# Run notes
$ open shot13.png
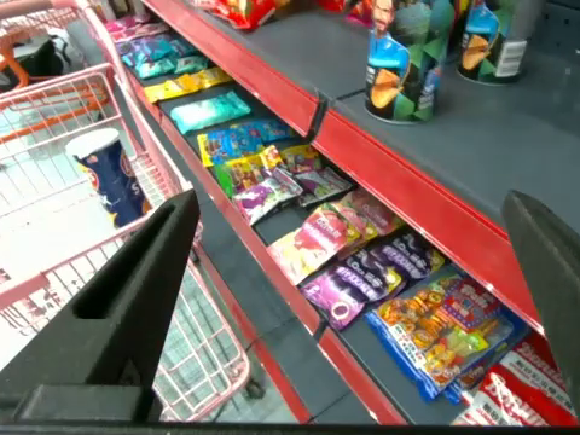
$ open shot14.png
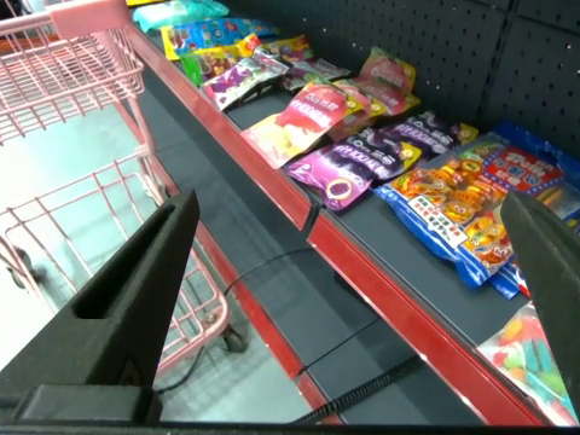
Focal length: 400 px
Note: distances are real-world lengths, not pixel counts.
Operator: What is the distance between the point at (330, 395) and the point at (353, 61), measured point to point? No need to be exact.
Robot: I'd say 63 centimetres.
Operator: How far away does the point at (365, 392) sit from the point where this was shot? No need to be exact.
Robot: Estimated at 72 centimetres.
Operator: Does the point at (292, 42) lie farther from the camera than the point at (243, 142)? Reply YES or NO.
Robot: YES
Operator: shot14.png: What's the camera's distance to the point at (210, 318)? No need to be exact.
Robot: The depth is 87 centimetres.
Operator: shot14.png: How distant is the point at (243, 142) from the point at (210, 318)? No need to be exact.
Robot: I get 43 centimetres.
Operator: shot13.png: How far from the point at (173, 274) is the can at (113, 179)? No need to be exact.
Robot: The distance is about 52 centimetres.
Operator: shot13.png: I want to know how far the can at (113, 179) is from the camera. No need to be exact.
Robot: Around 58 centimetres.
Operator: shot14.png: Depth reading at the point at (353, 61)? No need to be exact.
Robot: Looks like 76 centimetres.
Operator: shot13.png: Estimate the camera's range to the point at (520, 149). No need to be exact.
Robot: Estimated at 32 centimetres.
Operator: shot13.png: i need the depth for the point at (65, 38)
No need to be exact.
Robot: Close to 247 centimetres.
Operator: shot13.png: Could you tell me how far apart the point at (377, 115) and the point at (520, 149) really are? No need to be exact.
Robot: I get 12 centimetres.
